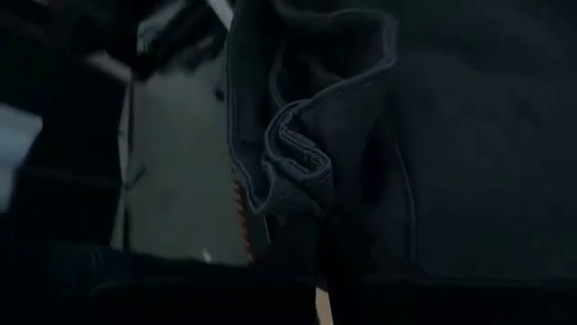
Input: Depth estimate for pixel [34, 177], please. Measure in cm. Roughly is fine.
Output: 174
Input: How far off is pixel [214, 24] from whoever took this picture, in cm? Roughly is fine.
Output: 56
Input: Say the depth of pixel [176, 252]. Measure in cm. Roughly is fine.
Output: 168
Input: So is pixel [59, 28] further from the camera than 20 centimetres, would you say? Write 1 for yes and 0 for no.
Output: 1
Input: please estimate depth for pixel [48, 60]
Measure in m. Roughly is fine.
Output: 2.15
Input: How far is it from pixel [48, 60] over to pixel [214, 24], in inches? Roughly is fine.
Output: 92
